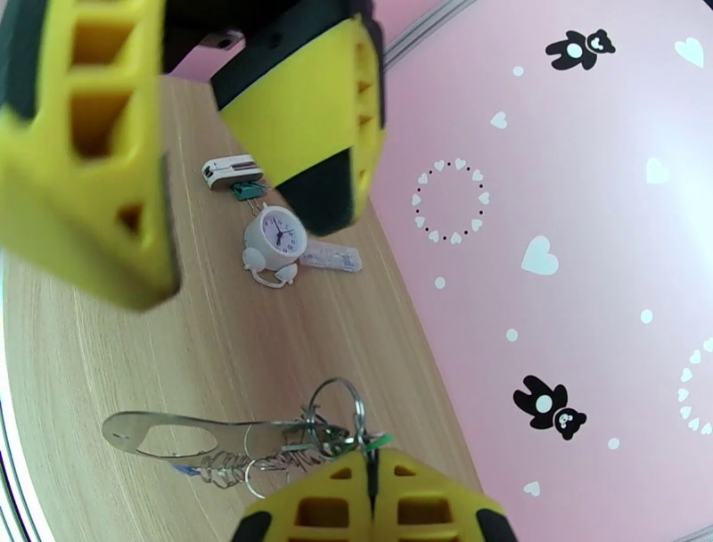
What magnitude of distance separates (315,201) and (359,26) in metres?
0.058

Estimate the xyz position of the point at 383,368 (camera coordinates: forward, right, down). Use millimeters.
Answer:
(608, 22, 144)

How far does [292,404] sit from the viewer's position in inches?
17.94

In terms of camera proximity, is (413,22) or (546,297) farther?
(413,22)

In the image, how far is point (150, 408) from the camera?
32.2cm

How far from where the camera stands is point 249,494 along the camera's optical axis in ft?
1.161

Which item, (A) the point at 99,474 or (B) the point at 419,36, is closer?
(A) the point at 99,474

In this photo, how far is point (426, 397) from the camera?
653 mm

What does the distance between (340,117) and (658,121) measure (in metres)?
0.653

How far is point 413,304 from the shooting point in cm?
76.0

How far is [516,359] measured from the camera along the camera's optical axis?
2.061 feet

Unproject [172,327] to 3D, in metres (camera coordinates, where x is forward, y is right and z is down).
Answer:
(0.382, -0.227, 0.054)

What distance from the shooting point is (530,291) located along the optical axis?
2.014ft

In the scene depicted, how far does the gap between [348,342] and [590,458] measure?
0.492 meters

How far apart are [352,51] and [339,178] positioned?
39 millimetres

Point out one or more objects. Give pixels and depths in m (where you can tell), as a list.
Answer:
- white-and-green block [233,173]: 0.518 m
- white clock [276,237]: 0.526 m
- blue key [186,470]

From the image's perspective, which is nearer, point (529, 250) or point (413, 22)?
point (529, 250)

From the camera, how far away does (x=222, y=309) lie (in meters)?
0.443
